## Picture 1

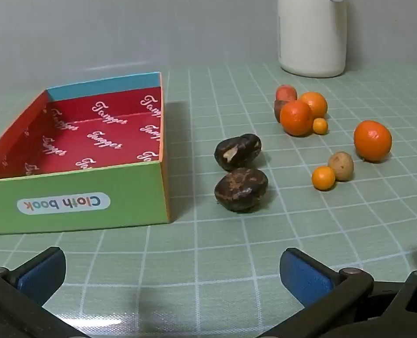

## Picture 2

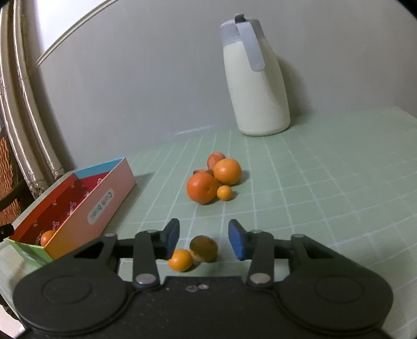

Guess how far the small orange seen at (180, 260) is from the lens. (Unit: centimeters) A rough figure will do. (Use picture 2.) ~16 cm
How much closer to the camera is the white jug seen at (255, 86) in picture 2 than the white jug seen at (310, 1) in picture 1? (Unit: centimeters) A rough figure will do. 12 cm
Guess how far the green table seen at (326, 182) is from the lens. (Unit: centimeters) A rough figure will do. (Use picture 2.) ~21 cm
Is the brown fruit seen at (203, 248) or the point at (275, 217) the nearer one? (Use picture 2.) the brown fruit seen at (203, 248)
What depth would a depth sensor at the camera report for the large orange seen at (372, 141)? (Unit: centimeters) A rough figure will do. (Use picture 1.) ~30 cm
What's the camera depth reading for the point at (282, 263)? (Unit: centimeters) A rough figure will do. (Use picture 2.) ~13 cm
